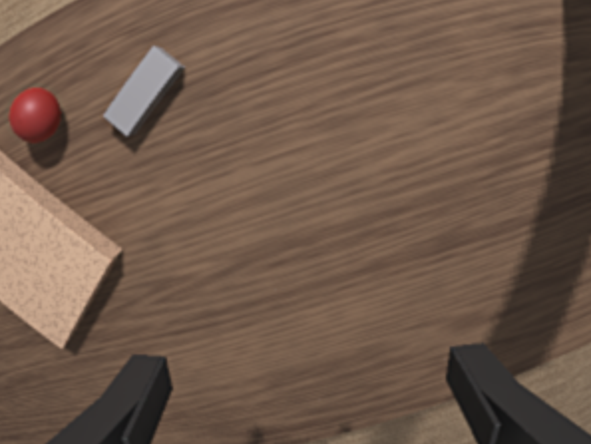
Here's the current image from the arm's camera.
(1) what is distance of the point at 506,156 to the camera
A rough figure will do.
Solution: Approximately 427 millimeters
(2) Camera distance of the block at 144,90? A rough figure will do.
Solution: Approximately 383 millimeters
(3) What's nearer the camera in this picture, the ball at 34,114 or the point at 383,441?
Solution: The ball at 34,114
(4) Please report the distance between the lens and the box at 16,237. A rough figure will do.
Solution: Approximately 416 millimeters
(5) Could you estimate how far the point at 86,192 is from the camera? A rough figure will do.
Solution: Approximately 438 millimeters
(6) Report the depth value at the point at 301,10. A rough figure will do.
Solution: Approximately 385 millimeters
